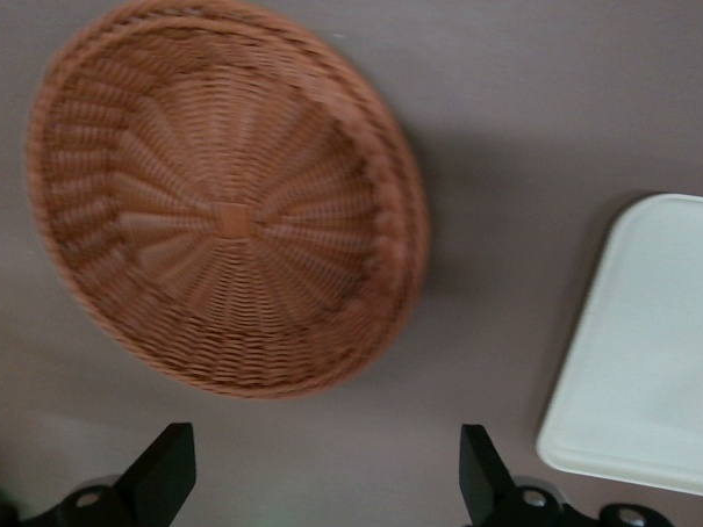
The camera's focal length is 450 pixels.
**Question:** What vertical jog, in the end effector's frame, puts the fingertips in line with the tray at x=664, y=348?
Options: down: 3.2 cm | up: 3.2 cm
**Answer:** down: 3.2 cm

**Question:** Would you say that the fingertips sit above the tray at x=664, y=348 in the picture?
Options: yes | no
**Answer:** no

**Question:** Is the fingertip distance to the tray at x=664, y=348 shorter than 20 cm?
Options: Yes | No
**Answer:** No

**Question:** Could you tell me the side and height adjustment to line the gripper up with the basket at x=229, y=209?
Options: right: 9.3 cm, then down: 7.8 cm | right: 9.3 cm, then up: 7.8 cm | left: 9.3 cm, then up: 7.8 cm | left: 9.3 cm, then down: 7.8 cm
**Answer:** left: 9.3 cm, then up: 7.8 cm

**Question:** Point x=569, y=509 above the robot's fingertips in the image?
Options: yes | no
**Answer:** no

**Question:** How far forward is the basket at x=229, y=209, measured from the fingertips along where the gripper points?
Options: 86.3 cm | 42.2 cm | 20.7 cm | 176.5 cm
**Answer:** 20.7 cm

